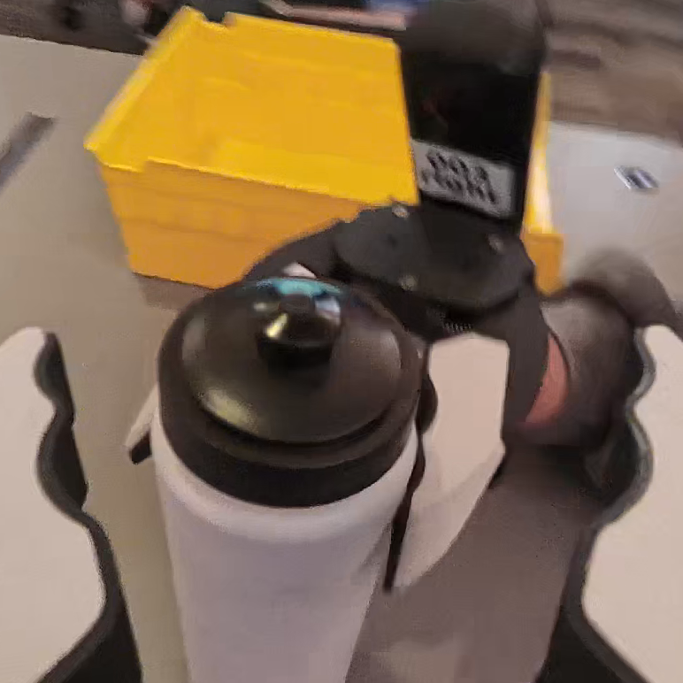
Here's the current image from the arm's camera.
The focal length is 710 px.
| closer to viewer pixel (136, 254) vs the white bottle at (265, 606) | the white bottle at (265, 606) |
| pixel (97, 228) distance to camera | 53.0 cm |
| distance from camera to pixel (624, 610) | 7.0 cm |
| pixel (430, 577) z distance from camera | 36.1 cm |
